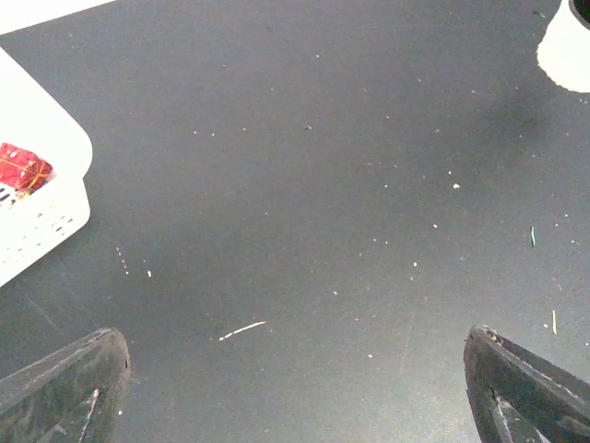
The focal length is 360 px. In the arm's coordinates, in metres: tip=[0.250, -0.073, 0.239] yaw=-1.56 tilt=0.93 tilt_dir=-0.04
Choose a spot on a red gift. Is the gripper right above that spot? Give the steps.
Red gift: at (23, 171)
Going straight down, the gripper lands at: (280, 393)
Error right in the image ≈ -0.240 m
Error up in the image ≈ 0.177 m
Image right, in the arm's axes = (cos(yaw), sin(yaw)) = (cos(-1.56), sin(-1.56)) = (0.011, -1.000)
Image up, in the arm's axes = (-sin(yaw), cos(yaw)) = (1.000, 0.011)
Move = error right × image right + error up × image up = -0.240 × (0.011, -1.000) + 0.177 × (1.000, 0.011) = (0.174, 0.242) m
Target = tip + move = (0.250, -0.073) + (0.174, 0.242) = (0.424, 0.169) m
Length of the move = √(0.174² + 0.242²) = 0.298 m
Lined up (within 0.02 m)? 0.298 ≥ 0.02, so no
